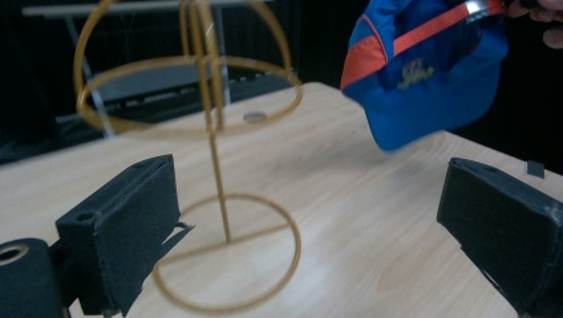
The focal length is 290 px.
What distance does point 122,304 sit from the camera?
0.065 m

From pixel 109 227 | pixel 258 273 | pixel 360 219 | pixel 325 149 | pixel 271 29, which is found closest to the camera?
pixel 109 227

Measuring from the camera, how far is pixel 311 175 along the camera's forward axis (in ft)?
1.405

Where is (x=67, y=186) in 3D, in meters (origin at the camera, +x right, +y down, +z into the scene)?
(-0.304, 0.038, 0.405)

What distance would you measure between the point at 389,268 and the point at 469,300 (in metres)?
0.072

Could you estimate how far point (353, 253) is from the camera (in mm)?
310

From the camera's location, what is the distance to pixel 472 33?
11.95 inches

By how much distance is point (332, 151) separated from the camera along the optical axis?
48.3cm

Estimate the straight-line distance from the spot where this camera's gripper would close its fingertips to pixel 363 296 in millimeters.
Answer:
208

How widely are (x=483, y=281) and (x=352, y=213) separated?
0.145m

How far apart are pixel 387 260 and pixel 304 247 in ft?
0.286

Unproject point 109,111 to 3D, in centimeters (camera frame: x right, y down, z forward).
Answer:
(-118.1, -32.6, 196.5)

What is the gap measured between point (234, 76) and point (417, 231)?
238.7 centimetres

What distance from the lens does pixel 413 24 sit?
310 millimetres

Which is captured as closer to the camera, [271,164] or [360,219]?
[360,219]

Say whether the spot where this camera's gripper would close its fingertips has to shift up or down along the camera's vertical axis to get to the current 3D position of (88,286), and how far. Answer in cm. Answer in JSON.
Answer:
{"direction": "down", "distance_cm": 2.0}

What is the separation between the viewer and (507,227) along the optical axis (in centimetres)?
7.0

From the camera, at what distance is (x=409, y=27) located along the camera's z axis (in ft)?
1.022

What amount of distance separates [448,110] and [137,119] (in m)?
1.928

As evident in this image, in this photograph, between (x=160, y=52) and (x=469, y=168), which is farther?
(x=160, y=52)

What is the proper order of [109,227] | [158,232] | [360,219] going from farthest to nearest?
[360,219], [158,232], [109,227]

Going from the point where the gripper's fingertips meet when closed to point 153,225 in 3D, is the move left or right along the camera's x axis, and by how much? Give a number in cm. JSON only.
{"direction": "left", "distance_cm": 4.5}

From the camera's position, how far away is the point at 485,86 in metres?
0.337

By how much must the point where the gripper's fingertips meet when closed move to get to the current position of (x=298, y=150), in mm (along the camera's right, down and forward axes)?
(18, -23, 372)

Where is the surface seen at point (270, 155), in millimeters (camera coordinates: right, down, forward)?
(-19, -6, 472)

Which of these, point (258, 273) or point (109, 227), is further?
point (258, 273)

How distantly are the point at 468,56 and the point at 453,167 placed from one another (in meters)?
0.287
